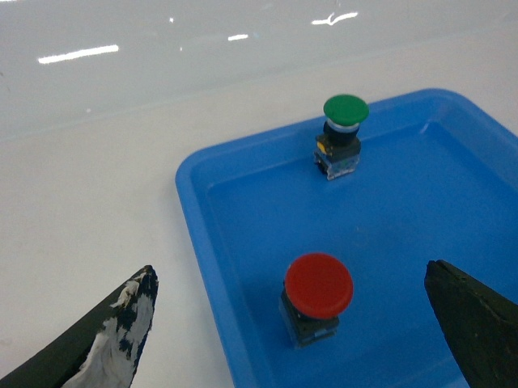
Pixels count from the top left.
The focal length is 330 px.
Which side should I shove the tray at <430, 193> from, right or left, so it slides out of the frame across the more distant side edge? Right.
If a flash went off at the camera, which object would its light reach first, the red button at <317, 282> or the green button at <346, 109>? The red button.
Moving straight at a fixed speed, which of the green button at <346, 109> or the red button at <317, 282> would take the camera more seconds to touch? The green button.
